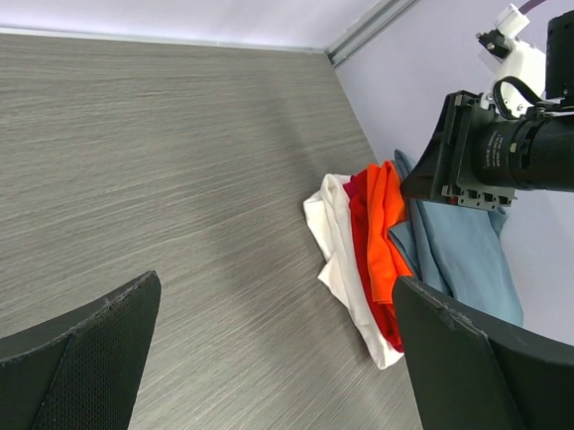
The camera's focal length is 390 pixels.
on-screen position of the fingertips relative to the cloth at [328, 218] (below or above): Below
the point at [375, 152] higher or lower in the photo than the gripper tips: Higher
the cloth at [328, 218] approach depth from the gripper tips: 22.4 cm
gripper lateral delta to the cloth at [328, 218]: Right 5.2 cm
